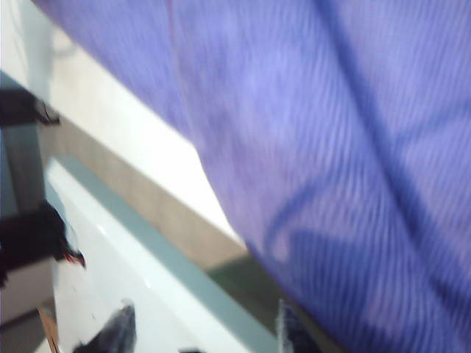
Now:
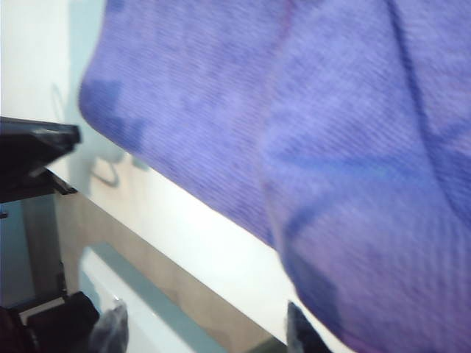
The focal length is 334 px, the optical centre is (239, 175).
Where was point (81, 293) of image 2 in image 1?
[47, 203]
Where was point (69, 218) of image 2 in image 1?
[53, 149]
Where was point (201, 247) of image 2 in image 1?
[153, 143]
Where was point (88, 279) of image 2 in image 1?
[53, 189]
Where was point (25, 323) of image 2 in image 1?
out of view
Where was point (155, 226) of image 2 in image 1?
[110, 126]
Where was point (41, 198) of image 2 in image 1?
[24, 127]
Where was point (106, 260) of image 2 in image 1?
[70, 171]
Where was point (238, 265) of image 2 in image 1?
[187, 158]
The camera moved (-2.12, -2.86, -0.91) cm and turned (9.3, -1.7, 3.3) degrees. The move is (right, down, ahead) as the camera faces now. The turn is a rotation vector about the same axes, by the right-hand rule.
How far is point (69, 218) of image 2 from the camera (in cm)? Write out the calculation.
Same point in image 1: (53, 149)
Lens distortion: small
Without the rotation = (53, 149) rotated by (-9.3, 1.7, -3.3) degrees = (66, 214)
Disparity in y = 214 - 218 = -4 px, too small to triangulate
Depth ~ 253.5 cm
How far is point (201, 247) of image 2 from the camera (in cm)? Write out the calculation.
Same point in image 1: (153, 143)
Lens distortion: small
Without the rotation = (153, 143) rotated by (-9.3, 1.7, -3.3) degrees = (163, 202)
Disparity in y = 202 - 247 = -45 px
Pixels from centre = 202 - 175 = 27 px
Depth = (focal length * move down - pixels from centre * move ahead) / disparity = (334 * (-2.86) - 27 * (-0.91)) / (-45) = (-955.24 - (-24.57)) / (-45) = -930.67 / (-45) = 20.7 cm
